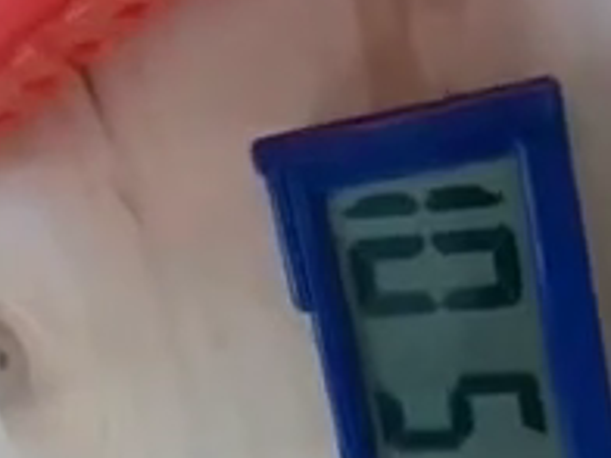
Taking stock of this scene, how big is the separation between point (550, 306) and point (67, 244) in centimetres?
6.5

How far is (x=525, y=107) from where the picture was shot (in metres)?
0.109

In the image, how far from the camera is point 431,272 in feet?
0.376

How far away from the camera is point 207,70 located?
130mm

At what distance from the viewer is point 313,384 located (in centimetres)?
13.2

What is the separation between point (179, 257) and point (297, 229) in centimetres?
2.4

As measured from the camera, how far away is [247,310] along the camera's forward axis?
0.133 meters

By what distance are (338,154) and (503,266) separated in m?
0.022

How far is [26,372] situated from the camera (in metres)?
0.141

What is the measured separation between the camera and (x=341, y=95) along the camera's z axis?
0.127 m

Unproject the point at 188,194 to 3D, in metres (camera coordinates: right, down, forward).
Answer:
(-0.015, -0.004, 0.133)

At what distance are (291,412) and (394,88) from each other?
4.4cm

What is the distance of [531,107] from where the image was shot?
0.109 metres

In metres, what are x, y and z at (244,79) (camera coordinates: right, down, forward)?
(-0.007, -0.018, 0.130)

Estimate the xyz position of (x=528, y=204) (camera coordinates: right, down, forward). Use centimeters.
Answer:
(2.4, -0.3, 11.1)

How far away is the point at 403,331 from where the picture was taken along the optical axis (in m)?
0.116

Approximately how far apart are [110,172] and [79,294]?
0.056 ft
